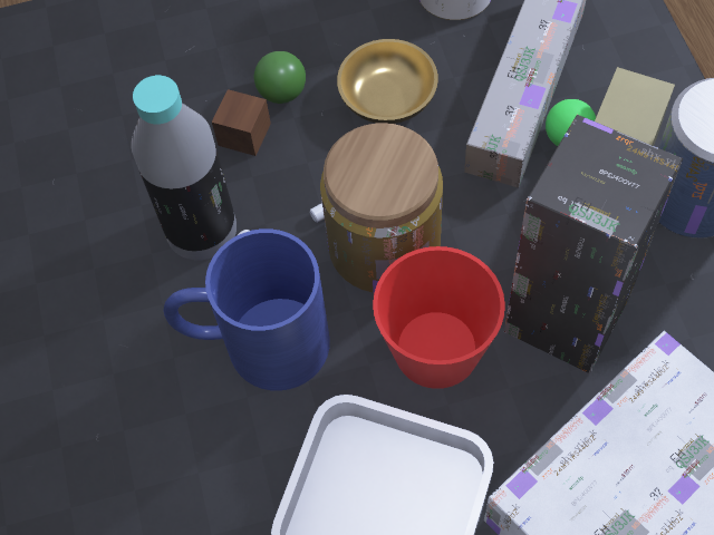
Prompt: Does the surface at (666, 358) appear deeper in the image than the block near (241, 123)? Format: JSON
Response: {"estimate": false}

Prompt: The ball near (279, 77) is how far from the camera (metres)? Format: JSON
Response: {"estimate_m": 0.902}

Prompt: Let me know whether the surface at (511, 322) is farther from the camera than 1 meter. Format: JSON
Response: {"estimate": false}

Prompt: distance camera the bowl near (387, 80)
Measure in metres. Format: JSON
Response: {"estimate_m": 0.938}

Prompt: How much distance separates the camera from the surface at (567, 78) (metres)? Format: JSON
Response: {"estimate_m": 0.936}

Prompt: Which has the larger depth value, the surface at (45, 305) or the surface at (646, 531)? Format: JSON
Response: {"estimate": "surface at (45, 305)"}

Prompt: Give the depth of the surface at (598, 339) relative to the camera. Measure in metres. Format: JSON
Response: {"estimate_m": 0.761}

